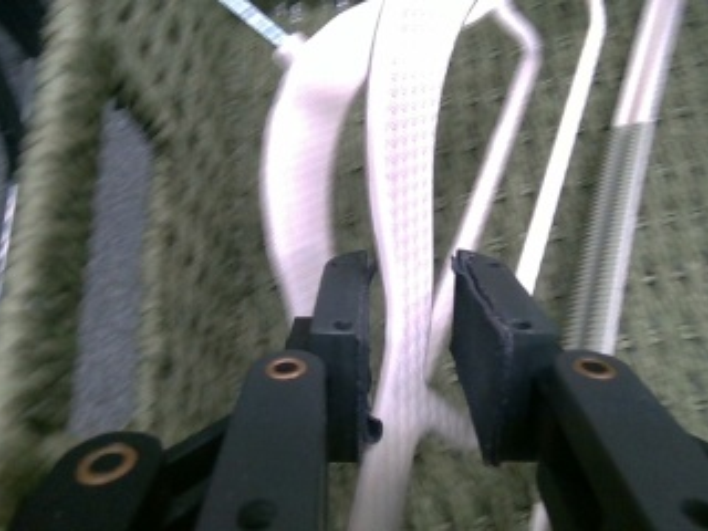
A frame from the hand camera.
As the crow flies, the surface at <107, 100> to the surface at <498, 328> is 4 in.
Along the camera's viewing axis, the surface at <54, 405> is 3 in out.
In this photo, of the surface at <498, 328> and the surface at <107, 100>, the one closer to the camera is the surface at <498, 328>.
Of the surface at <474, 184> and the surface at <43, 339>, the one farther from the camera is the surface at <474, 184>.
In this photo, of the surface at <470, 240> and the surface at <226, 448>, the more distant one is the surface at <470, 240>.
The Euclidean distance from the surface at <43, 339> to the surface at <470, 240> measures 6 in.
From the surface at <54, 405> to the surface at <474, 184> it is 7 in.
